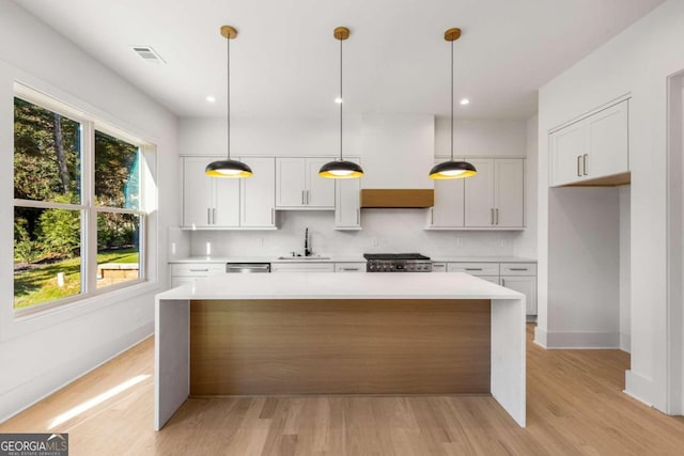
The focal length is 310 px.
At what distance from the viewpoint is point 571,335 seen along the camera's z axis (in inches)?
127

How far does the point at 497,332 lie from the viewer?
220 centimetres

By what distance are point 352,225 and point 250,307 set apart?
90.1 inches

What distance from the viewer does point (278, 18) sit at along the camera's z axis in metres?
2.25

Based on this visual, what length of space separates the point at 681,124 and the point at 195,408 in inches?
151

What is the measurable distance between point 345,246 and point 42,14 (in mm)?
3757

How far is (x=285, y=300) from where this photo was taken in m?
2.28

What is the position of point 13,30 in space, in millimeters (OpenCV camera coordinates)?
(-2224, -1338, 2064)

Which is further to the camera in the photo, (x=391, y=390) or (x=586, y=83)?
(x=586, y=83)

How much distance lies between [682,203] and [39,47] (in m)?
4.67

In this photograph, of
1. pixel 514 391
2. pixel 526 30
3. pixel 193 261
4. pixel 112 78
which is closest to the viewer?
pixel 514 391

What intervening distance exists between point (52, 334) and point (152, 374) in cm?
79

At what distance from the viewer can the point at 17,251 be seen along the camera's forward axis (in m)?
2.20

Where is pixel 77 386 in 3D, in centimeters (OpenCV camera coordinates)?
(-211, 126, 243)

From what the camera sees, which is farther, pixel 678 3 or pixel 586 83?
pixel 586 83

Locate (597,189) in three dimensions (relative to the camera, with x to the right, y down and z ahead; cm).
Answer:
(269, -40, 321)

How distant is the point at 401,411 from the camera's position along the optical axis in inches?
81.4

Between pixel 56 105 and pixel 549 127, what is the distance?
4.57 meters

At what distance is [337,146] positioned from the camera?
434 centimetres

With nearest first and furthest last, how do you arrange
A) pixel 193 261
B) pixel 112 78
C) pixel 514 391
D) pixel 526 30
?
pixel 514 391, pixel 526 30, pixel 112 78, pixel 193 261

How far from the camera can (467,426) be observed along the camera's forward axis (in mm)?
1903

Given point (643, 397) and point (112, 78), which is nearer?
point (643, 397)

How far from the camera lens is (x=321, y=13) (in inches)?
86.4
